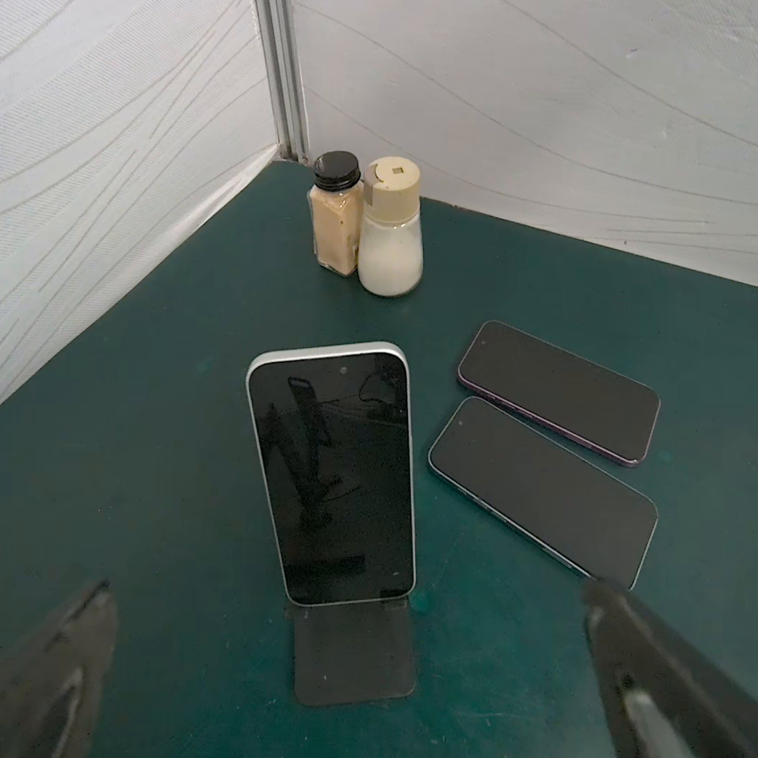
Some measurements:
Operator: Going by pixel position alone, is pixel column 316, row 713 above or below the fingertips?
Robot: Below
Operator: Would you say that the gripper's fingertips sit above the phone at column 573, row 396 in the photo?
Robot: No
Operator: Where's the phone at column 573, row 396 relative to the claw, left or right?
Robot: Right
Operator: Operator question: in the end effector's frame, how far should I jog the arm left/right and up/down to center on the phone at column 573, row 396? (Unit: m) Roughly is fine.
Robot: 0.18 m to the right, 0.12 m down
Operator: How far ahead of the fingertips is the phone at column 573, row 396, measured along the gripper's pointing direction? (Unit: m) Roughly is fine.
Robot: 0.26 m
